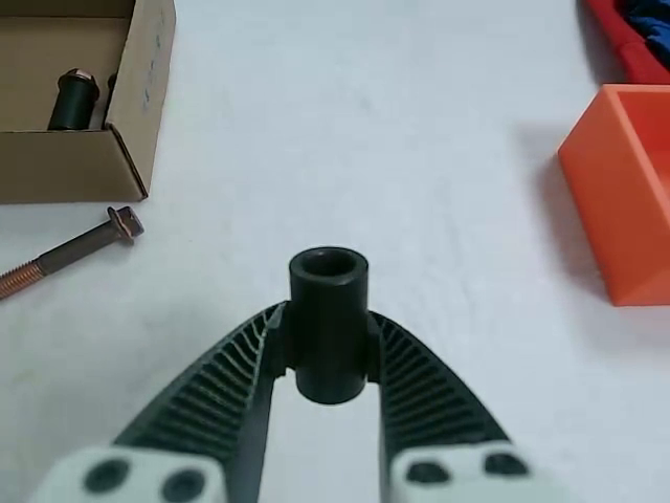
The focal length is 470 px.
Please report the distance between the lens and the spot at (124, 236). Answer in cm.
Answer: 22.4
Is the spot at (114, 308) less than 13 centimeters from the camera?
Answer: No.
Distance from camera: which is greater, the spot at (624, 319) or the spot at (566, 64)?
Answer: spot at (566, 64)
What's the depth of the spot at (530, 278) in this frame (cm)?
Answer: 24.0
The spot at (155, 181) closer than 13 centimeters to the lens?
Answer: No.
Straight-line distance, the spot at (530, 278) to the spot at (566, 64) (cm)?
Answer: 17.6
Would the spot at (442, 194) be more than 40 centimeters from the camera in this shot?
Answer: No.
